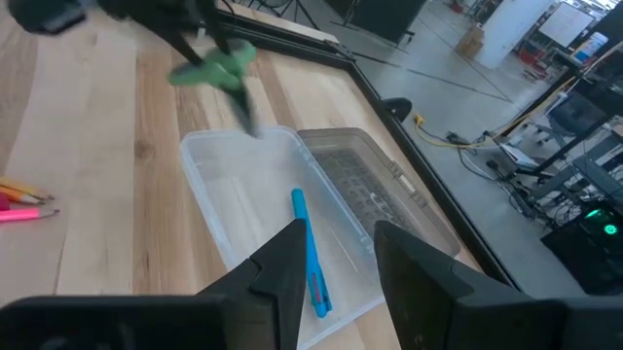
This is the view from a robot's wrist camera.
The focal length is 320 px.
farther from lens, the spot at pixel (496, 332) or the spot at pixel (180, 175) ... The spot at pixel (180, 175).
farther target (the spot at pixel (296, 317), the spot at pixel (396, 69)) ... The spot at pixel (396, 69).
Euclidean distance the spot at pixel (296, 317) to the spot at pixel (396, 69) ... 410 cm.
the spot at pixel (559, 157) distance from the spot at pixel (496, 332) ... 373 cm.
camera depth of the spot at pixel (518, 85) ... 464 cm.
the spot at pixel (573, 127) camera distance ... 295 cm.
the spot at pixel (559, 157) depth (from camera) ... 297 cm.
